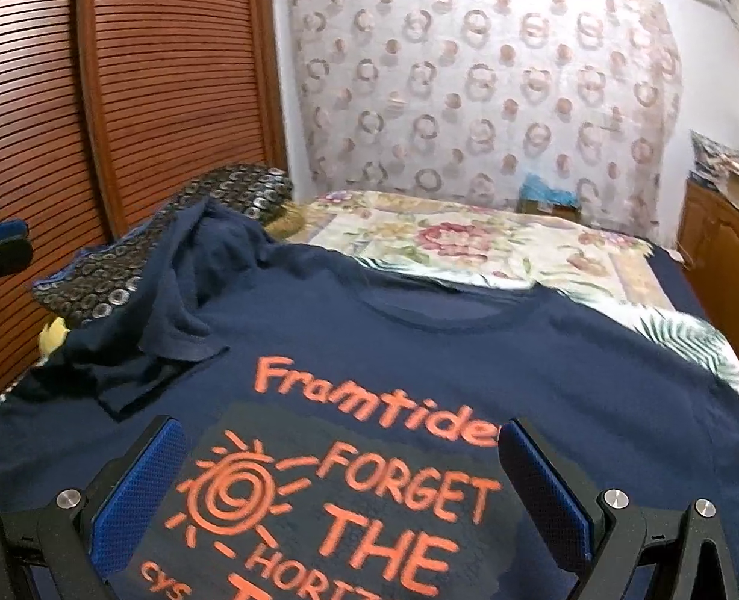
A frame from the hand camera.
**Question:** Guess how far pixel (x=436, y=83) is from the lens. Use a full sentence.
**Answer:** In this image, the depth of pixel (x=436, y=83) is roughly 1746 millimeters.

**Question:** Quick one: depth of pixel (x=121, y=323)? Tell me briefly.
**Answer:** The camera depth at pixel (x=121, y=323) is 236 millimeters.

**Question:** how far away is pixel (x=583, y=237) from the camera in this shot
Tell me briefly.
**Answer:** Measured from the camera, pixel (x=583, y=237) is 1133 millimeters away.

**Question:** distance camera pixel (x=639, y=314)
Tell me briefly.
**Answer:** The distance between the lens and pixel (x=639, y=314) is 302 millimeters.

**Question:** How far do you reckon pixel (x=583, y=237) is from pixel (x=121, y=323)? Tell me briefly.
**Answer:** From pixel (x=583, y=237) to pixel (x=121, y=323) it is 1306 millimeters.

**Question:** 510 millimeters — is pixel (x=300, y=401) closer than that to the camera?
**Answer:** Yes

**Question:** how far away is pixel (x=192, y=147) from the camera in this shot
Tell me briefly.
**Answer:** In camera coordinates, pixel (x=192, y=147) has a depth of 922 millimeters.

